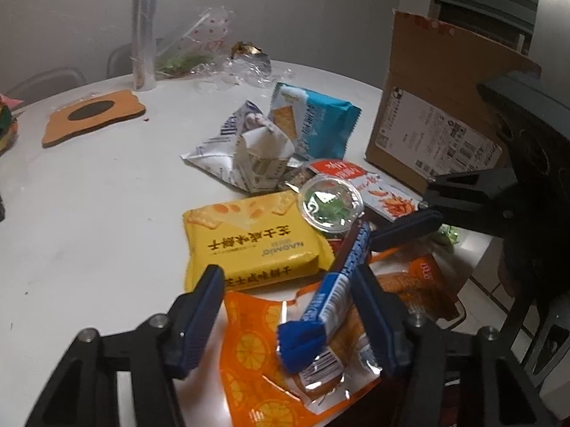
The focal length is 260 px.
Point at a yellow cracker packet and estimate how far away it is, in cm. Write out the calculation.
Location: (261, 240)
Edge pixels: (189, 253), (316, 230)
Apparent span = sqrt((316 - 189)^2 + (253 - 230)^2) = 129 px
Physical span ≈ 8.5 cm
Distance from the camera = focal length * physical span / apparent span = 260 * 8.5 / 129 = 17.1 cm
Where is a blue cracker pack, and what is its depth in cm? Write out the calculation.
Location: (318, 124)
Edge pixels: (300, 157), (319, 93)
Apparent span = sqrt((319 - 300)^2 + (157 - 93)^2) = 67 px
Physical span ≈ 7.3 cm
Distance from the camera = focal length * physical span / apparent span = 260 * 7.3 / 67 = 28.3 cm
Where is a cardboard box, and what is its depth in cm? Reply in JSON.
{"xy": [433, 126], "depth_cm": 22.8}
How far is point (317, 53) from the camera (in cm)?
143.9
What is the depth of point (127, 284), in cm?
14.6
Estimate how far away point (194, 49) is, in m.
0.493
